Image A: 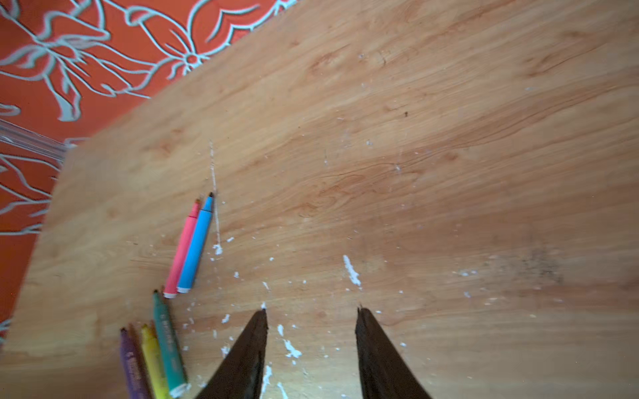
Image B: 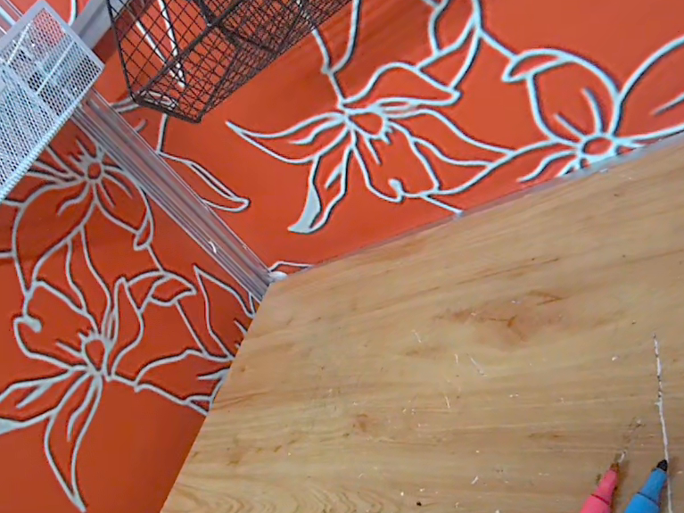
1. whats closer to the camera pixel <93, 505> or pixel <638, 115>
pixel <638, 115>
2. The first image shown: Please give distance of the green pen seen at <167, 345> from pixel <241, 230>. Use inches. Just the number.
5.9
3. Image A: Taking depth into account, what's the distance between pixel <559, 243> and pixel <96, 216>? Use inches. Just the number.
26.3
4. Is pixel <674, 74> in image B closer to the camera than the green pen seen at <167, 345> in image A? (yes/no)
No.
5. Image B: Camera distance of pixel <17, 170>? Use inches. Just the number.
23.3
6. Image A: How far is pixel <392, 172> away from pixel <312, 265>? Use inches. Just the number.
4.7
